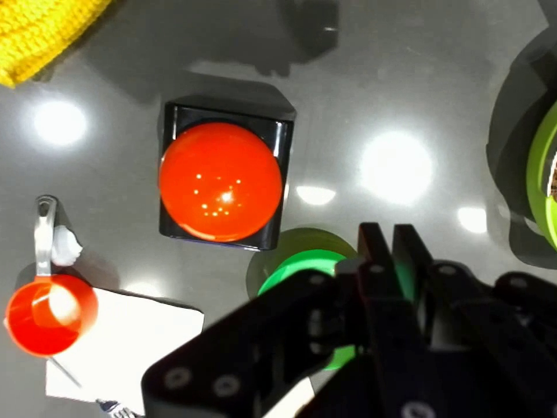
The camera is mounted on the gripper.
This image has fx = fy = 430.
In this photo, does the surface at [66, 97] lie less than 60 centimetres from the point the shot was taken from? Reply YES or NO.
YES
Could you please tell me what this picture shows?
It shows a black robotic gripper over a shiny grey surface with a red dome on a black square base, a red measuring cup, a white napkin and a few other items.
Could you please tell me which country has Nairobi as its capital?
Kenya
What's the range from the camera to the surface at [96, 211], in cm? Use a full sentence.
The camera sees the surface at [96, 211] at a depth of 43.1 centimetres.
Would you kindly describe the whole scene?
A glossy grey surface reflects several bright lights, and a black gripper reaches in from the lower right over a green object. A red dome on a black base sits near the upper middle, with a red measuring cup and a white napkin at the lower left. A yellow knitted-looking item is in the top left corner, and part of a green round object shows at the right edge.
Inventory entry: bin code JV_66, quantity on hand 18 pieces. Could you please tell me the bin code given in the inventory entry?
JV_66
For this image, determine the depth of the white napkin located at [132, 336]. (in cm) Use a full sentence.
The white napkin located at [132, 336] appears at a camera distance of 47.2 centimetres.
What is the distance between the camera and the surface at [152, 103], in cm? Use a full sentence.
The surface at [152, 103] is at a depth of 39.1 centimetres.
